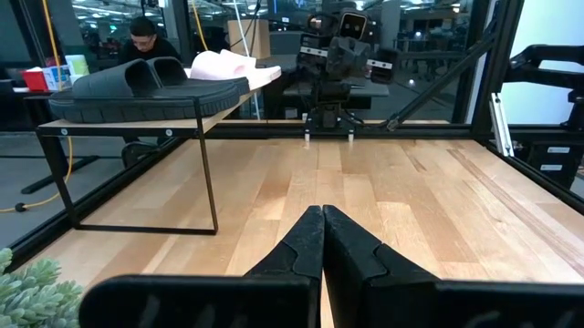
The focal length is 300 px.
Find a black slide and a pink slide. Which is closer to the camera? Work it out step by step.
Black slide: at (106, 112), depth ≈ 33.9 cm
Pink slide: at (225, 65), depth ≈ 51.4 cm
Compare the depths: 33.9 < 51.4
Answer: black slide
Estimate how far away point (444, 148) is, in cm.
66.4
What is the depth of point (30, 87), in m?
2.06
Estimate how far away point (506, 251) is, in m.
0.34
